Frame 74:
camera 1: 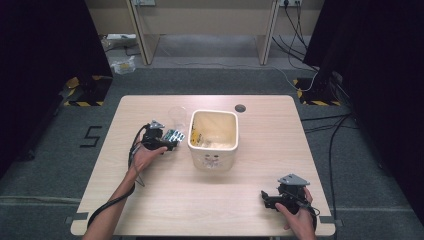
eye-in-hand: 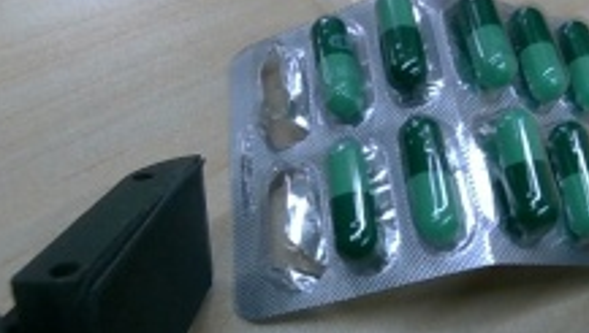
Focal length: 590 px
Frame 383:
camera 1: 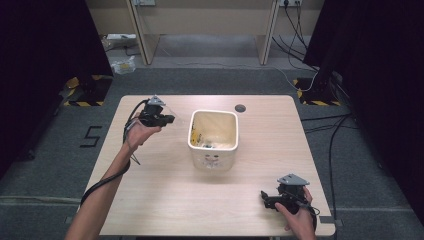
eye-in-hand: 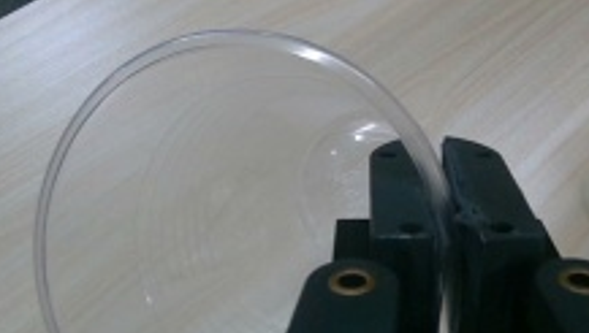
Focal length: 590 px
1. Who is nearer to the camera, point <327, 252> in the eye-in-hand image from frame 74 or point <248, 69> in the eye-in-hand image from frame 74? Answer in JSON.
{"estimate": "point <327, 252> in the eye-in-hand image from frame 74"}
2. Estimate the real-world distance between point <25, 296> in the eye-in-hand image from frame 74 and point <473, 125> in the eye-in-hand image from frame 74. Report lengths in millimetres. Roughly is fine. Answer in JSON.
{"estimate_mm": 70}
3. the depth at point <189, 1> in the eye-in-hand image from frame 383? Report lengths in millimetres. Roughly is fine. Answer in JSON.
{"estimate_mm": 293}
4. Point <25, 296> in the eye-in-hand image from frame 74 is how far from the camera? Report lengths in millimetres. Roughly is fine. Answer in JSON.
{"estimate_mm": 64}
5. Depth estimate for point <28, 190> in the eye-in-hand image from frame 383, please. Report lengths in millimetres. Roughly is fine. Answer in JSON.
{"estimate_mm": 251}
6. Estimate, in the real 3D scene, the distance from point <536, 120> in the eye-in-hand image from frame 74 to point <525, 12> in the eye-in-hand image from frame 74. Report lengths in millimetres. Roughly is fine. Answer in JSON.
{"estimate_mm": 28}
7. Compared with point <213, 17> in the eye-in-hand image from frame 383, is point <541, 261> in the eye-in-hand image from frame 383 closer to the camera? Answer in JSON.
{"estimate": true}
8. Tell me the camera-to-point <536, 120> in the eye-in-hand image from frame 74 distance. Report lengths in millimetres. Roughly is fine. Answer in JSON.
{"estimate_mm": 98}
